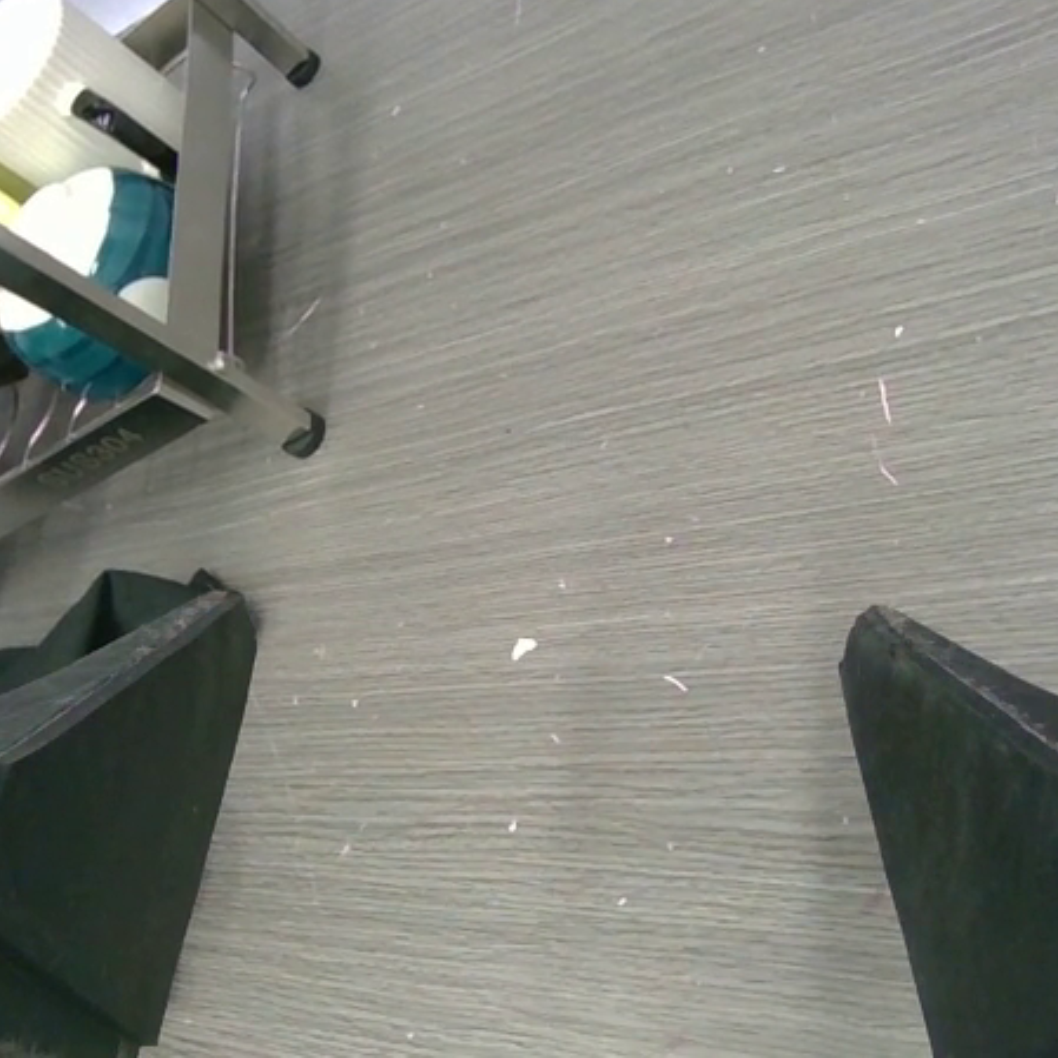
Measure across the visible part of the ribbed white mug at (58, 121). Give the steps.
True size ≈ 8.2 cm
Opposite edges: (21, 176), (115, 40)
Size in the image = √((115 - 21)² + (176 - 40)²) = 165 px
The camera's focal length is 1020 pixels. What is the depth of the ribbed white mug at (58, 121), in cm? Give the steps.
Depth = focal length × true size / size in the image = 1020 × 8.2 / 165 = 50.7 cm
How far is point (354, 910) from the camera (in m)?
0.374
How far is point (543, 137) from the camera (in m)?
0.469
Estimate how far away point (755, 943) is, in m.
0.292
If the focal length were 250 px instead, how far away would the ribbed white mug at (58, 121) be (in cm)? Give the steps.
Depth = focal length × true size / size in the image = 250 × 8.2 / 165 = 12.4 cm
